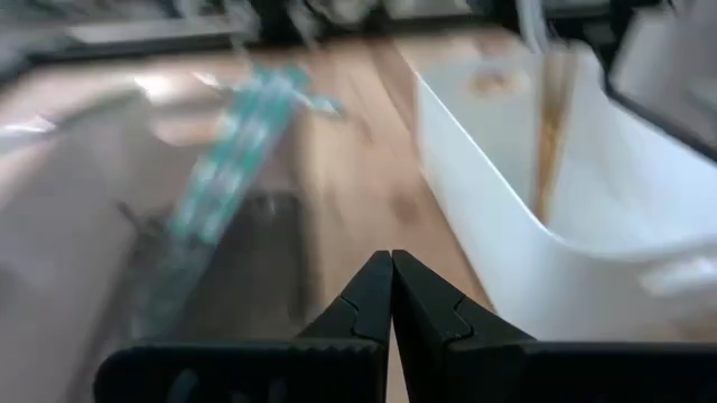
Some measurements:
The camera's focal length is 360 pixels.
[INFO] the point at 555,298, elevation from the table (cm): 4.1
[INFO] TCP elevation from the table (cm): 9.4
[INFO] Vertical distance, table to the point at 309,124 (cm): 0.0
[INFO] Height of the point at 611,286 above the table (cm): 5.3
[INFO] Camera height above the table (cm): 18.1
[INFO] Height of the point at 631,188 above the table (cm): 2.0
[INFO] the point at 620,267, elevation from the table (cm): 6.7
